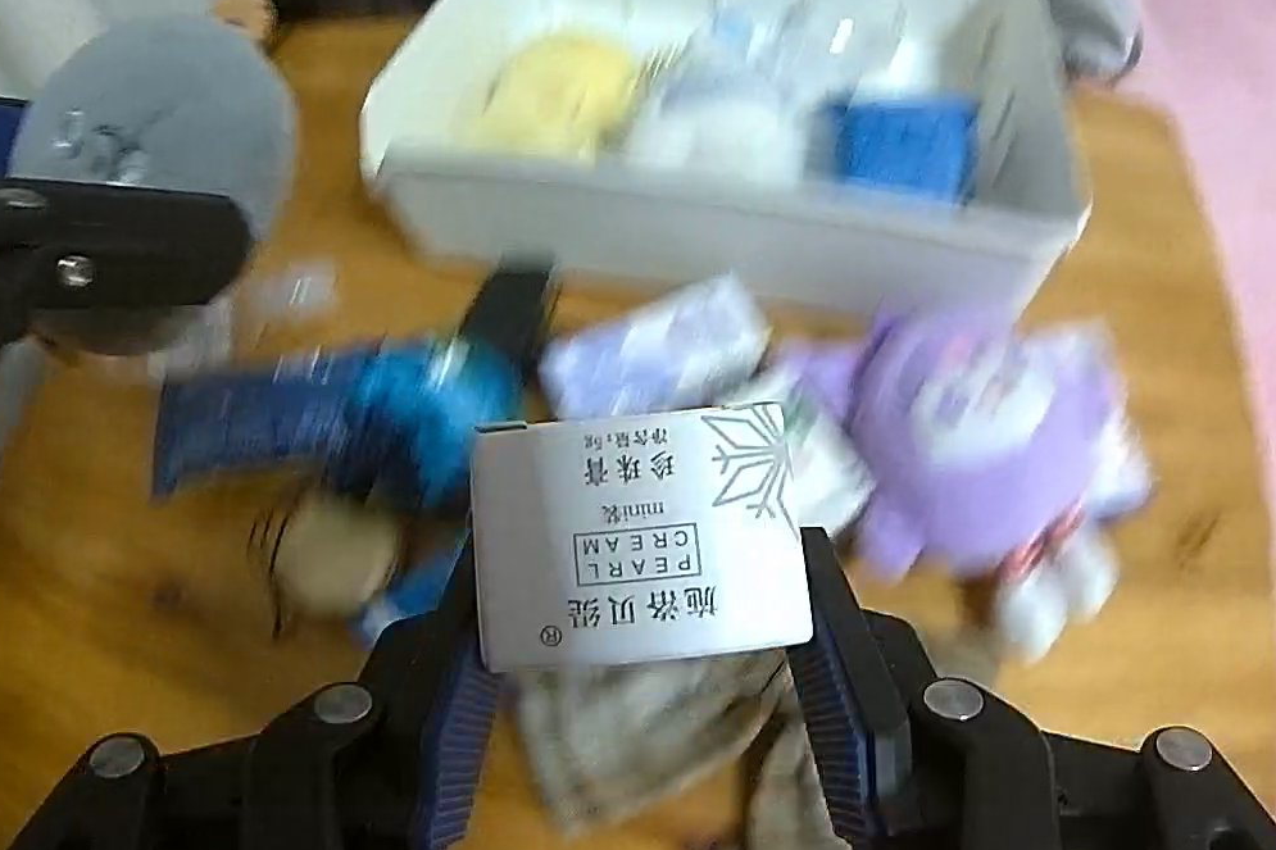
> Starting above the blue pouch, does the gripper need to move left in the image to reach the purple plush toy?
No
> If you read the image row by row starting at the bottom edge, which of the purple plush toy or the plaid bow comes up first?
The plaid bow
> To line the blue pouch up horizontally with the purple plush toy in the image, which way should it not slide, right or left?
Left
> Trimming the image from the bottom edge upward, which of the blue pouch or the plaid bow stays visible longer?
The blue pouch
